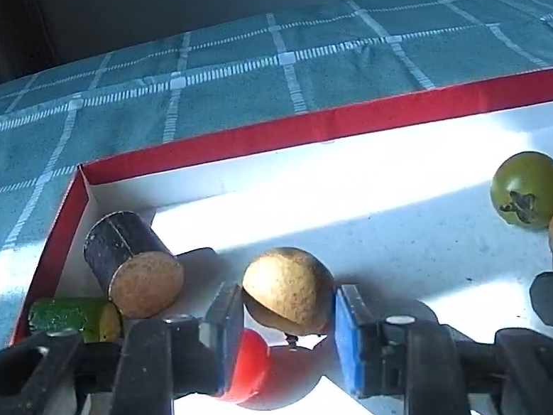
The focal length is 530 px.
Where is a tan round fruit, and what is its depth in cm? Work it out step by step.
Pixel: (290, 290)
Edges: (287, 247), (287, 335)
Span in pixels = 335 - 247 = 88 px
Physical span ≈ 3.1 cm
Depth = focal length × physical span / span in pixels = 530 × 3.1 / 88 = 18.7 cm
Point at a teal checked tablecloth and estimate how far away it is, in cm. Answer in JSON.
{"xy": [236, 70], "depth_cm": 43.0}
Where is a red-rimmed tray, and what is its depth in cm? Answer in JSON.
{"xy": [307, 128], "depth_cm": 27.5}
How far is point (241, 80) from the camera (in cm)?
41.7
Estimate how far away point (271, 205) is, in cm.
26.5
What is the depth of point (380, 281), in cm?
21.2
